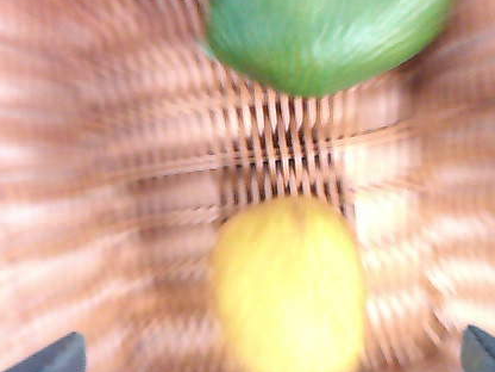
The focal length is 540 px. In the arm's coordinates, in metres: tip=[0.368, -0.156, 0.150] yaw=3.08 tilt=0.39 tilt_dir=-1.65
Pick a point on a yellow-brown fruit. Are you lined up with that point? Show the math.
Yellow-brown fruit: at (290, 298)
Going straight down, the gripper lands at: (278, 305)
Gap right in the image ≈ 0.005 m
Gap up in the image ≈ 0.002 m
Image right, in the arm's axes = (cos(yaw), sin(yaw)) = (cos(3.08), sin(3.08)) = (-0.998, 0.062)
Image up, in the arm's axes = (-sin(yaw), cos(yaw)) = (-0.062, -0.998)
Move = gap right × image right + gap up × image up = 0.005 × (-0.998, 0.062) + 0.002 × (-0.062, -0.998) = (-0.005, -0.002) m
Target = tip + move = (0.368, -0.156) + (-0.005, -0.002) = (0.363, -0.158) m
Distance to move = √((-0.005)² + (-0.002)²) = 0.005 m
Lined up (within 0.02 m)? 0.005 < 0.02, so yes
